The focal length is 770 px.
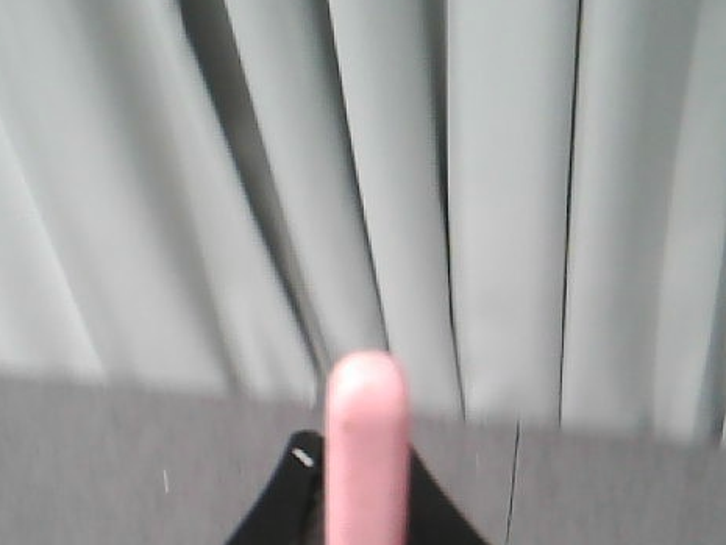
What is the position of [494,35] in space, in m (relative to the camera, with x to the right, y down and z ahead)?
(0.074, -0.135, 0.444)

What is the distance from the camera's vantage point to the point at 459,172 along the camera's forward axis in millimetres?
500

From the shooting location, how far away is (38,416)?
0.626 meters

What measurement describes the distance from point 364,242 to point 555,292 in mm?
135

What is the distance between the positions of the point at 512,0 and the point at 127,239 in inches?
12.95

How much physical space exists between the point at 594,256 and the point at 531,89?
0.120m

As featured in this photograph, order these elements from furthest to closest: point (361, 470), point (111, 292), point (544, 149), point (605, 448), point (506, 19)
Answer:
1. point (111, 292)
2. point (605, 448)
3. point (544, 149)
4. point (506, 19)
5. point (361, 470)

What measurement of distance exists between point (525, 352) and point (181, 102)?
294mm

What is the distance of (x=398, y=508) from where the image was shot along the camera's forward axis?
7.2 cm

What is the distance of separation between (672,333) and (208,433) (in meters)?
0.345

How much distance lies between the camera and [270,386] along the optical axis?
0.630m

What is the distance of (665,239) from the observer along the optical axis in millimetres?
509

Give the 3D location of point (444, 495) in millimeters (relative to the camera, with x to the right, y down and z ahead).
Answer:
(10, 27, 92)

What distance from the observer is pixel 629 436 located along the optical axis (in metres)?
0.560

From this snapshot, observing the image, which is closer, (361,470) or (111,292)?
(361,470)

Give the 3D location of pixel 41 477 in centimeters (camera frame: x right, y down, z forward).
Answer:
(-23.7, 15.1, 56.1)

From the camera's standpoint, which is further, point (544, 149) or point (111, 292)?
point (111, 292)

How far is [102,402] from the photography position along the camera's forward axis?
0.637m

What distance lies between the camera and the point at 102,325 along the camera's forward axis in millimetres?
639

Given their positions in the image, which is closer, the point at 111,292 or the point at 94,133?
the point at 94,133

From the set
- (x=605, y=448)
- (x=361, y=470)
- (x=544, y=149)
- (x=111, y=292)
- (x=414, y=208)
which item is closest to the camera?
(x=361, y=470)

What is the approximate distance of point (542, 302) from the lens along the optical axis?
1.737 feet

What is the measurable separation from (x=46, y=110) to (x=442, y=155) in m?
0.280
